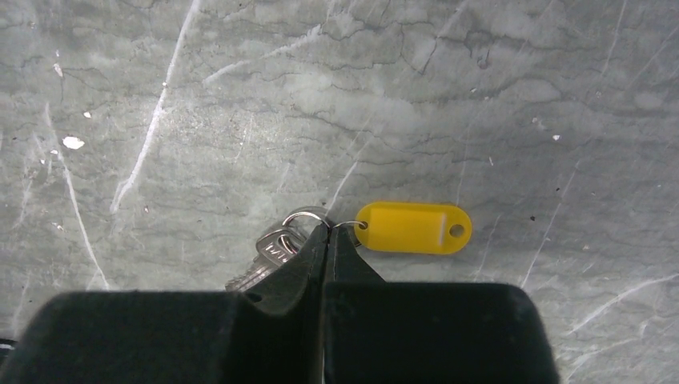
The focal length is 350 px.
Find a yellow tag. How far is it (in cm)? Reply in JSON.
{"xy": [411, 227], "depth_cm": 14.5}
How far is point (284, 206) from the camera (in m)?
0.15
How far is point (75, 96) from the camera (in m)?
0.13
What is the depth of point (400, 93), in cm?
12.4
